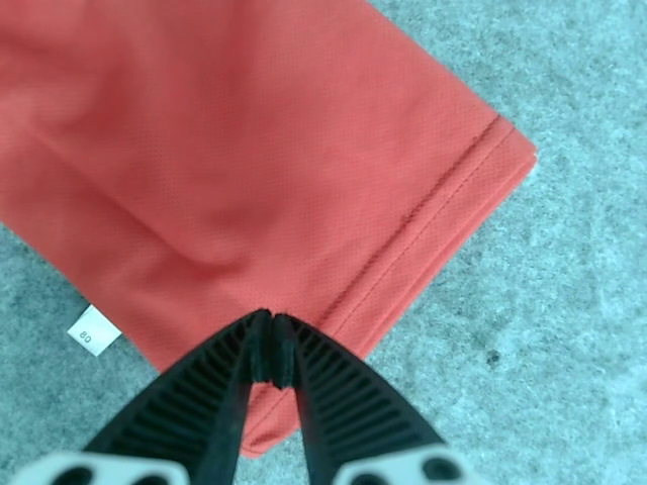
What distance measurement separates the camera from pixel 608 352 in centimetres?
17.9

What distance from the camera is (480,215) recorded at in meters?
0.169

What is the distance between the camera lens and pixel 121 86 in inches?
6.68

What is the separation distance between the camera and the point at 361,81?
0.558 ft

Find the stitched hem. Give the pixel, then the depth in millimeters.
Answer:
[445,197], 168 millimeters

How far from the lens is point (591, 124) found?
18.3cm

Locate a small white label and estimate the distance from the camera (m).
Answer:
(94,329), 0.171 m

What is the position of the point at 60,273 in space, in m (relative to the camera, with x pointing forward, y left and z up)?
(0.172, 0.096, -0.014)

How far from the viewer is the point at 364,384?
0.093m

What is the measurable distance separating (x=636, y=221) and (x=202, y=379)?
0.177 m

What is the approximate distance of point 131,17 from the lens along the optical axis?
0.170 m

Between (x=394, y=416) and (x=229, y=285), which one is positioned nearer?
(x=394, y=416)

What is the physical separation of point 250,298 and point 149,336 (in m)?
0.039

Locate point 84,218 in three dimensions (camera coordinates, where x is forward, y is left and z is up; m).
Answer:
(0.169, 0.085, 0.007)

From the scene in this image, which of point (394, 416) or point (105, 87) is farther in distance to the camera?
point (105, 87)

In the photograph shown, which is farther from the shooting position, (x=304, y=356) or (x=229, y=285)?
(x=229, y=285)

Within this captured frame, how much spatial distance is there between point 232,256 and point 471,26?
13.0 centimetres

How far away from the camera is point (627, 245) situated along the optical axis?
18.2cm

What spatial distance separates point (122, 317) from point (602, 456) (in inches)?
7.47
